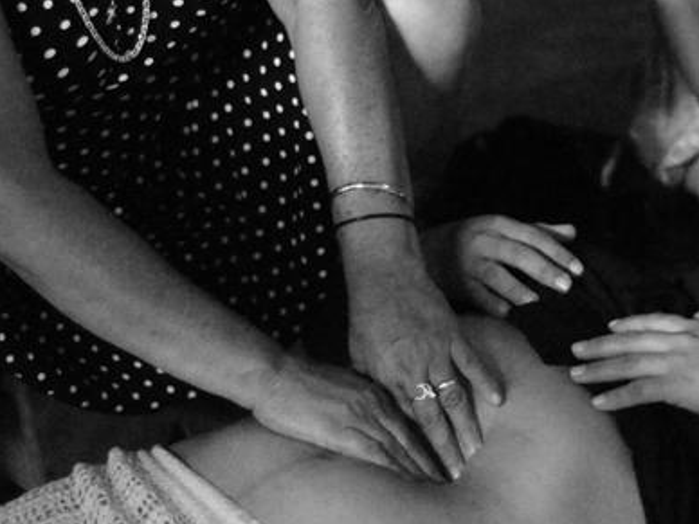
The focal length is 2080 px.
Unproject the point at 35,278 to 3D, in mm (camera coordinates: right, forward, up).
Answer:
(-274, 1858, -13)

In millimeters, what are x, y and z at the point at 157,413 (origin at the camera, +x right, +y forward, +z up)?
(-203, 2263, -160)

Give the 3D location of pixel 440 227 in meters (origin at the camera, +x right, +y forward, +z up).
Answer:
(0.09, 2.09, 0.03)

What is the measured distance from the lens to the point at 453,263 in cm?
205

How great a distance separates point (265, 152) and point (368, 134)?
15 cm

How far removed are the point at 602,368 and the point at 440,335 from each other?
0.49 ft

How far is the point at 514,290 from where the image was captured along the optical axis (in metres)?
1.99

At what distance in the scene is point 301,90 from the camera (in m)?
2.06

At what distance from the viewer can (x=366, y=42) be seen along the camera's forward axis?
204cm

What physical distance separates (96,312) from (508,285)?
0.40 meters

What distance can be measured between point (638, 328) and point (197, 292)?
0.39 meters

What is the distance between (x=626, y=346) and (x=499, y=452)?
15cm

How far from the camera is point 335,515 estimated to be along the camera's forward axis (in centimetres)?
169

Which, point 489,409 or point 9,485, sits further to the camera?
point 9,485

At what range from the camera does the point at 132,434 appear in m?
2.28

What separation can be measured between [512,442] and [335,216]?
33 centimetres

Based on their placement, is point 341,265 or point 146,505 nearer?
point 146,505

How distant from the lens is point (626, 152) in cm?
258

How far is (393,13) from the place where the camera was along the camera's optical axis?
2187mm

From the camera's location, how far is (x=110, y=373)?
6.73 feet

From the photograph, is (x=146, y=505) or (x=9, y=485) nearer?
(x=146, y=505)
